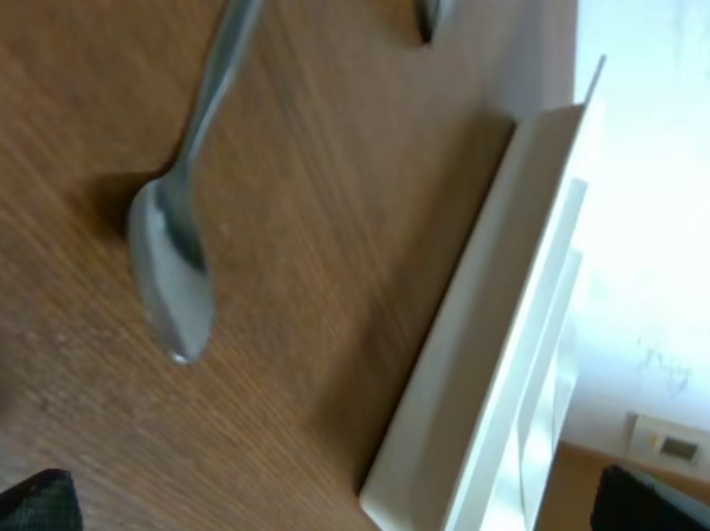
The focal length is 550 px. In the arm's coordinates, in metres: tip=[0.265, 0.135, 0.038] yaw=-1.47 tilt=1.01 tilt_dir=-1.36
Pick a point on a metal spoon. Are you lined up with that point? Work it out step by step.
Metal spoon: pixel (164, 236)
Spot straight below the gripper: (120, 400)
Offset right in the image ≈ 0.010 m
Offset up in the image ≈ 0.037 m
Image right, in the arm's axes = (cos(yaw), sin(yaw)) = (cos(-1.47), sin(-1.47)) = (0.101, -0.995)
Image up, in the arm's axes = (-sin(yaw), cos(yaw)) = (0.995, 0.101)
Move = offset right × image right + offset up × image up = 0.010 × (0.101, -0.995) + 0.037 × (0.995, 0.101) = (0.038, -0.006) m
Target = tip + move = (0.265, 0.135) + (0.038, -0.006) = (0.303, 0.129) m
Length of the move = √(0.038² + (-0.006)²) = 0.038 m
Lined up (within 0.02 m)? 0.038 ≥ 0.02, so no
